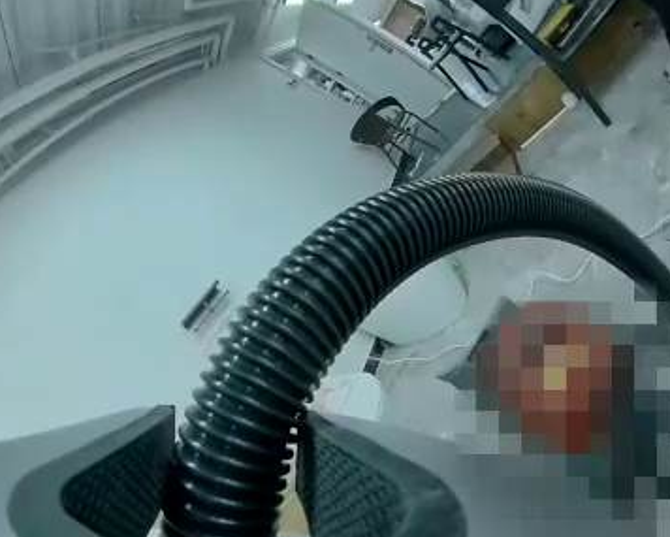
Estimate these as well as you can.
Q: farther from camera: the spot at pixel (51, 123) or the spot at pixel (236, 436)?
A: The spot at pixel (51, 123)
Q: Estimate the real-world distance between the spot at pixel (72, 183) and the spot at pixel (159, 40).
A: 49.8 inches
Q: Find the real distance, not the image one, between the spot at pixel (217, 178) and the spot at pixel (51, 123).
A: 46.3 inches
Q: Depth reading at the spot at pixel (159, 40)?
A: 57.4 inches
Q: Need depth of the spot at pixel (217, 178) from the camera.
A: 67.8 inches
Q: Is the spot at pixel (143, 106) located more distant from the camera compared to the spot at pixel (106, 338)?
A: Yes
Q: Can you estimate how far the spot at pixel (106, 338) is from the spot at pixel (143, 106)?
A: 71.7 inches
